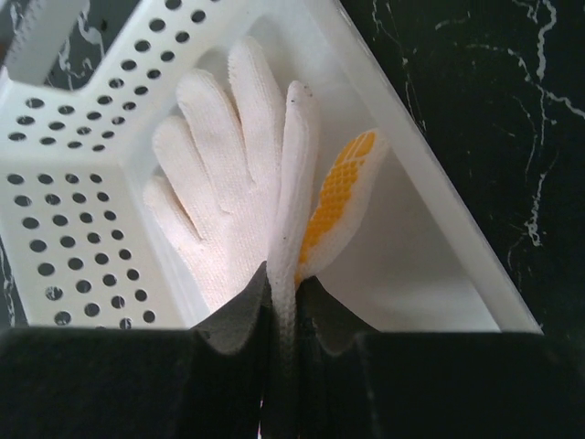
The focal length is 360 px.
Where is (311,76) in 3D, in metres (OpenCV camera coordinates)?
(0.009, -0.071, 0.173)

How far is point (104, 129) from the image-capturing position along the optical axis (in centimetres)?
23.0

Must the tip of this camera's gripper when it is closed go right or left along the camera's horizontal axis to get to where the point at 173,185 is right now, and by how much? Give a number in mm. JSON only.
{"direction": "left", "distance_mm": 67}

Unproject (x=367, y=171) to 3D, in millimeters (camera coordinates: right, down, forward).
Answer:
(27, -19, 129)

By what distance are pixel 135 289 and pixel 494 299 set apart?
0.668 feet

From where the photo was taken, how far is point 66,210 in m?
0.222

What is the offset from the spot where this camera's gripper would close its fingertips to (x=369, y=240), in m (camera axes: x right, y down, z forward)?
(0.038, -0.012, 0.018)

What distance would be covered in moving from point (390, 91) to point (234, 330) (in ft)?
0.415

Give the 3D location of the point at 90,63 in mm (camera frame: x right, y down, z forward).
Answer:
(-162, -127, 282)

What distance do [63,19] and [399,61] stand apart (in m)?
0.152

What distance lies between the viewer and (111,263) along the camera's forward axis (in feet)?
0.747

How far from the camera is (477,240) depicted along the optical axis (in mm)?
143

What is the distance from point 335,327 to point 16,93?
0.203 m

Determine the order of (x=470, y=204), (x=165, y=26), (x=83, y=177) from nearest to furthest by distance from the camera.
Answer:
(x=470, y=204) → (x=165, y=26) → (x=83, y=177)

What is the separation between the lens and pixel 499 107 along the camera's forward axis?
137mm

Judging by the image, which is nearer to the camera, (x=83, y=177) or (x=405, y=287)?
(x=405, y=287)

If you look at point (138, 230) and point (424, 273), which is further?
point (138, 230)

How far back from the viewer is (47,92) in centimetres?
18.9

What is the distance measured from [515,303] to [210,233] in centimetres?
14.6

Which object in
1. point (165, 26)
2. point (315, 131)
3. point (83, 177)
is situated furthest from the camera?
point (83, 177)

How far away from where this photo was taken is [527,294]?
5.42 inches

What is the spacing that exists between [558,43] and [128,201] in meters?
0.254

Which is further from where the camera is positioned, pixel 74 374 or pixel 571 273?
pixel 571 273

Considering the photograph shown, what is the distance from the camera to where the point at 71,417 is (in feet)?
0.093

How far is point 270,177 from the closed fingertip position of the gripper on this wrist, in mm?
43

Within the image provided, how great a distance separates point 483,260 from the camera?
14.2cm

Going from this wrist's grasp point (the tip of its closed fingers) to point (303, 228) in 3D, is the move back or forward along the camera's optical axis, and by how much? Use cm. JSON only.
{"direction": "back", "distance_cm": 3.5}
